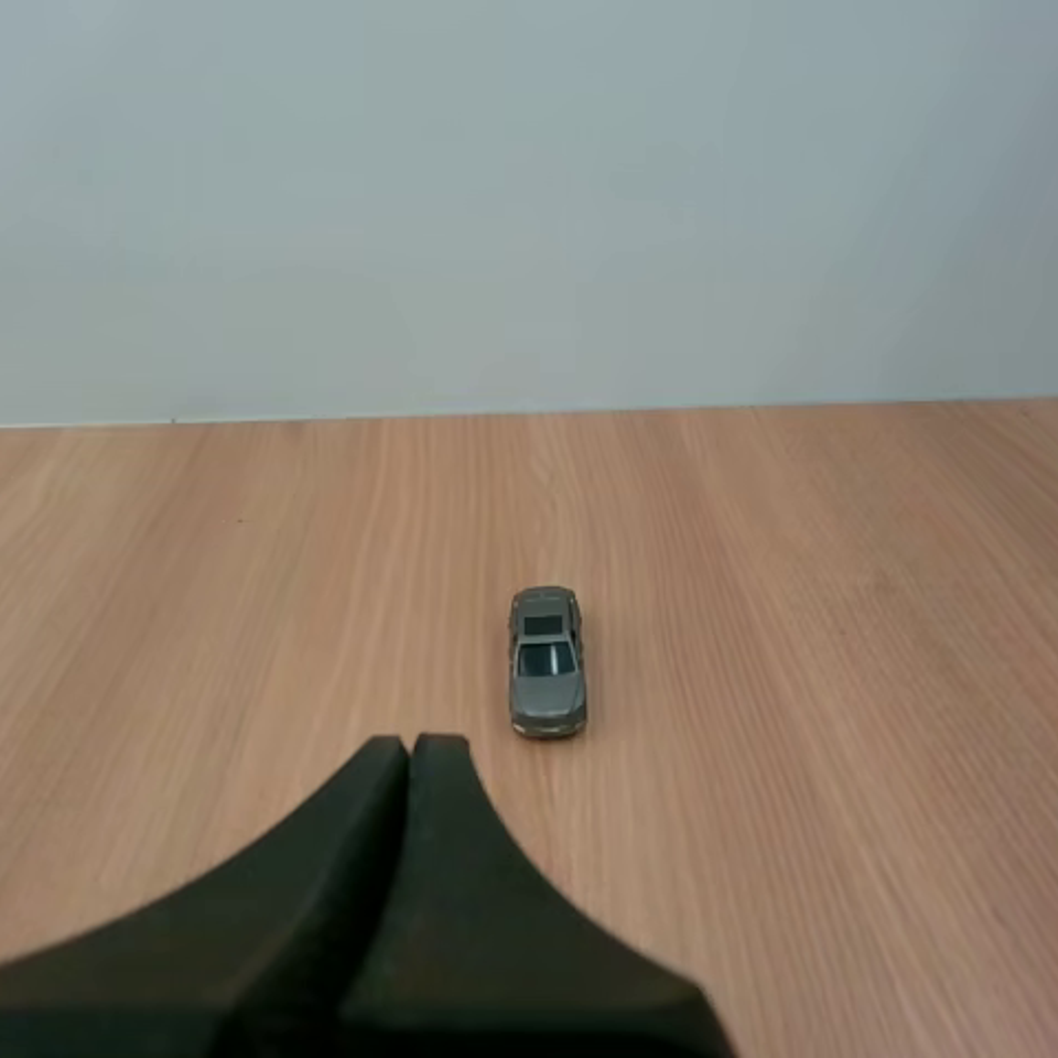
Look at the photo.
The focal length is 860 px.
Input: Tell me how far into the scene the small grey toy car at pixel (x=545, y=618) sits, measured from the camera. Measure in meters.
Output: 0.303 m
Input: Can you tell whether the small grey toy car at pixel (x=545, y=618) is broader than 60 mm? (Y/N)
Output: N
